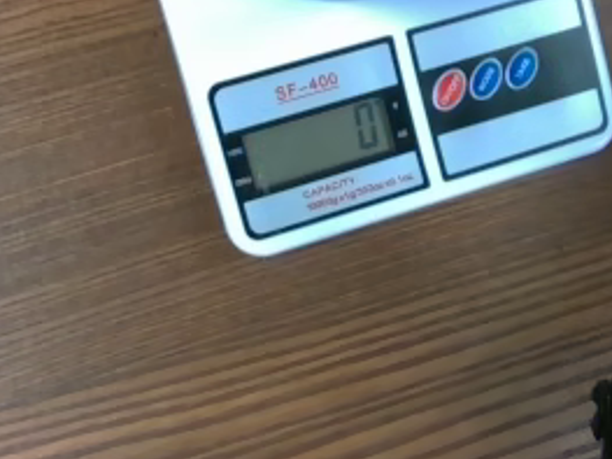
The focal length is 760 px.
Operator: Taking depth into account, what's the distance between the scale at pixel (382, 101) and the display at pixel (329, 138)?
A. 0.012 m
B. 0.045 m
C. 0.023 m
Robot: C
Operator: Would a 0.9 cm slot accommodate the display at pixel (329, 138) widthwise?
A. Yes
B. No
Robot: B
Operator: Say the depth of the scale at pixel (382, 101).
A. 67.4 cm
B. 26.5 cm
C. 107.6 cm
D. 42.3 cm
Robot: B
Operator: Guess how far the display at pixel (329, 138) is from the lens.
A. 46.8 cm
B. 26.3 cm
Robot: B
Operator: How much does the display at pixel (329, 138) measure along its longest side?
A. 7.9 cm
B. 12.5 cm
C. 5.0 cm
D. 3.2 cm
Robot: C
